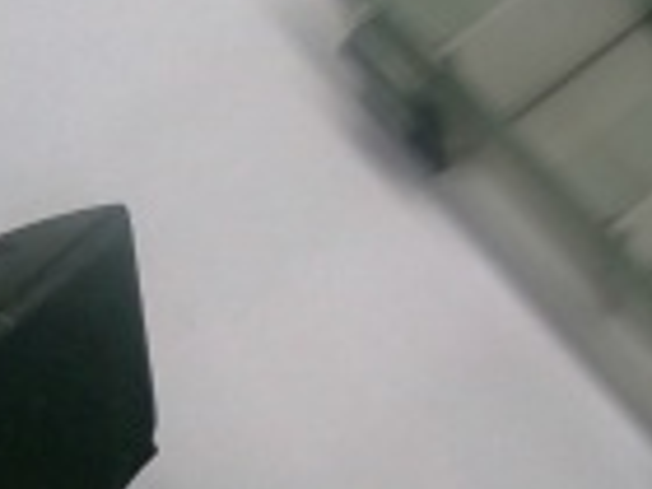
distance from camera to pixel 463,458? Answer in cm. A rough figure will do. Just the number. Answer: 20
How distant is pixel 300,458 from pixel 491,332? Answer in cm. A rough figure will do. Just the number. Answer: 5
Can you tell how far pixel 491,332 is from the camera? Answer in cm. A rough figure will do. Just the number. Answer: 21
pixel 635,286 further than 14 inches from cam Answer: nope
